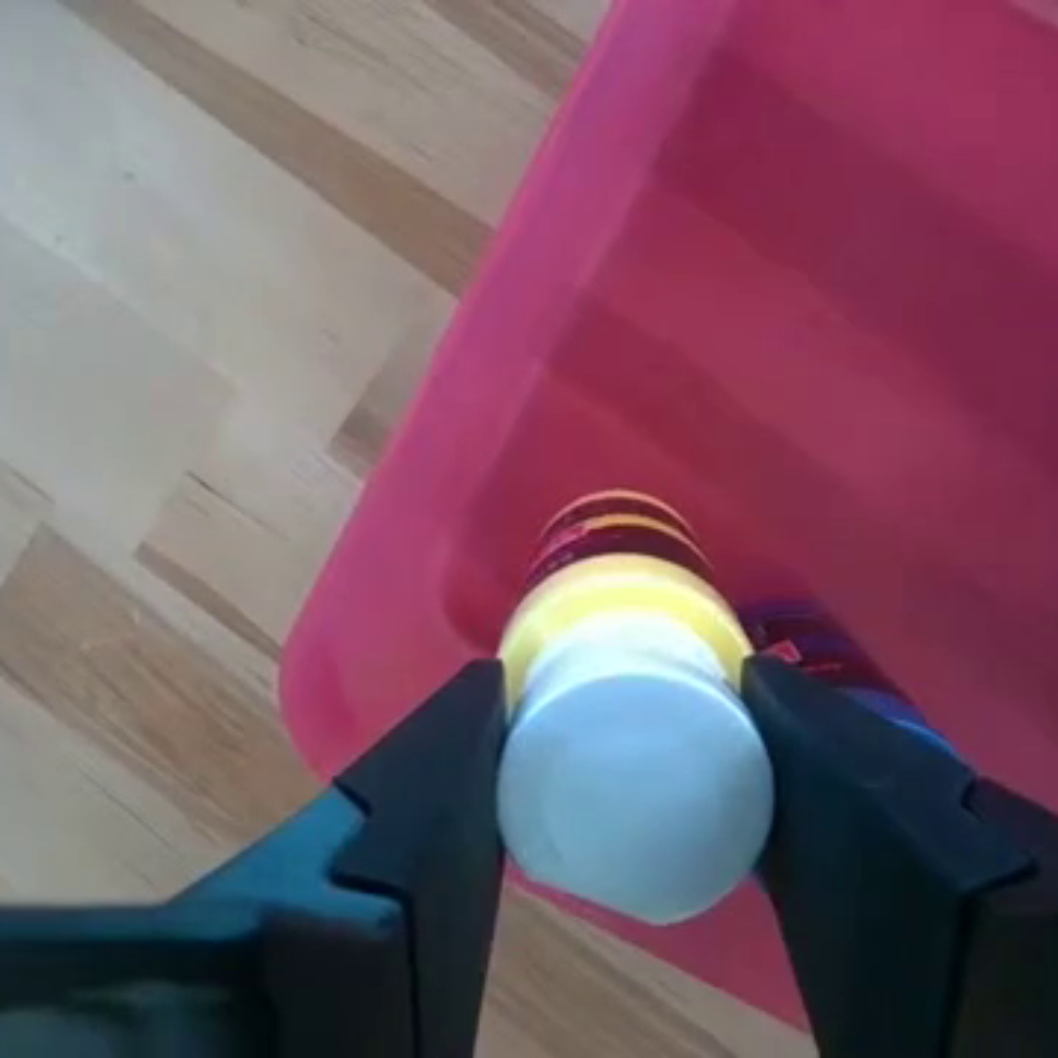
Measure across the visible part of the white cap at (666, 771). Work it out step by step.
Real size ≈ 2.5 cm
Opposite edges: (515, 722), (772, 807)
Size in pixels = √((772 − 515)² + (807 − 722)²) = 271 px
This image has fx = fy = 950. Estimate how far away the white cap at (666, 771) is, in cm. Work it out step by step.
Depth = focal length × real size ÷ size in pixels = 950 × 2.5 ÷ 271 = 8.8 cm
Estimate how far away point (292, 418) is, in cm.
20.8
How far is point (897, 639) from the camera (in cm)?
20.6
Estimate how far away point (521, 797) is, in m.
0.090
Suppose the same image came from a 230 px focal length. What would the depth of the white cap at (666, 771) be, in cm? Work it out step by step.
Depth = focal length × real size ÷ size in pixels = 230 × 2.5 ÷ 271 = 2.1 cm
